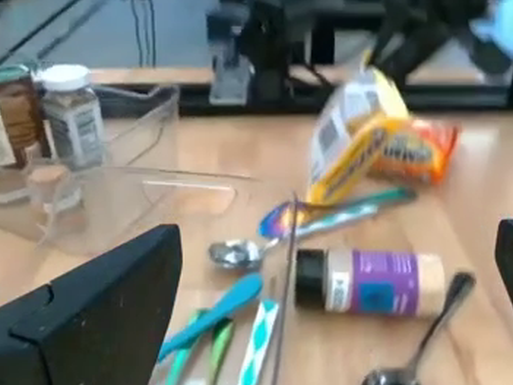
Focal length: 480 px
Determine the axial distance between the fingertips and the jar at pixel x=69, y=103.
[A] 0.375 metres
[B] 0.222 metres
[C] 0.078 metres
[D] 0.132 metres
[A] 0.375 metres
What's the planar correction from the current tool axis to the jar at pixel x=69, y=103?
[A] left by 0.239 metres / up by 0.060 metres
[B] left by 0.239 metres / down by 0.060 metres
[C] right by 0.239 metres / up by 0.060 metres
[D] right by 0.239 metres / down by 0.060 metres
[B] left by 0.239 metres / down by 0.060 metres
